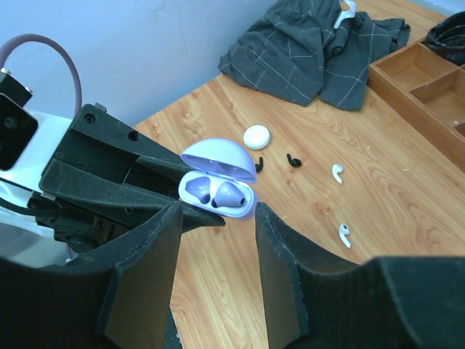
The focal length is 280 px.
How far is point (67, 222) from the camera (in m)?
0.33
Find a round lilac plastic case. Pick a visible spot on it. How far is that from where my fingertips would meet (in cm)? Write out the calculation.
Where the fingertips would meet: pixel (218, 210), depth ≈ 14.9 cm
Round lilac plastic case: pixel (215, 187), depth ≈ 16.0 cm
Forward = object depth − fingertip depth = 16.0 − 14.9 = 1.1 cm
Right of the fingertips ≈ -0.2 cm
Down from the fingertips ≈ -1.1 cm
Straight-line distance = √(forward² + right² + down²) = √(1.1² + (-0.2)² + (-1.1)²) = 1.6 cm
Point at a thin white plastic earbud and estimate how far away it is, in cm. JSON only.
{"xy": [344, 232], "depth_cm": 39.2}
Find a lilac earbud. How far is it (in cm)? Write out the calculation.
Position in the image: (228, 196)
Edge pixels: (215, 195), (242, 194)
Size in pixels = √((242 − 215)² + (195 − 194)²) = 27 px
Physical size ≈ 1.5 cm
Depth = focal length × physical size / size in pixels = 280 × 1.5 / 27 = 15.6 cm
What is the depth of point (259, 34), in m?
0.59
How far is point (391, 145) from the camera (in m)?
0.45
